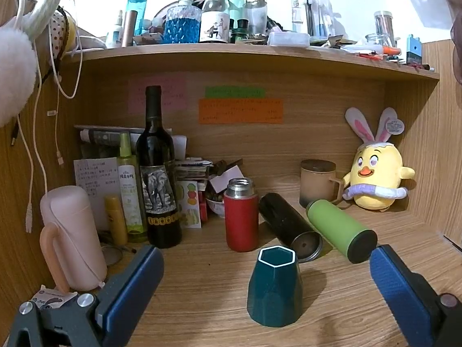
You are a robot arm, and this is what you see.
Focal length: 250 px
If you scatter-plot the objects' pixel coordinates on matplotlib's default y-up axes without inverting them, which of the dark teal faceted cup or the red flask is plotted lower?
the red flask
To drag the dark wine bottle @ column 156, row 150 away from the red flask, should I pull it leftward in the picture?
yes
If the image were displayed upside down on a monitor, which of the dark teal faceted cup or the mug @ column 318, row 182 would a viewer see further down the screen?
the mug
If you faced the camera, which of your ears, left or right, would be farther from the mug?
right
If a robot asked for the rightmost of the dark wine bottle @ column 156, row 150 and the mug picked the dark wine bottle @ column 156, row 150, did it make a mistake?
yes
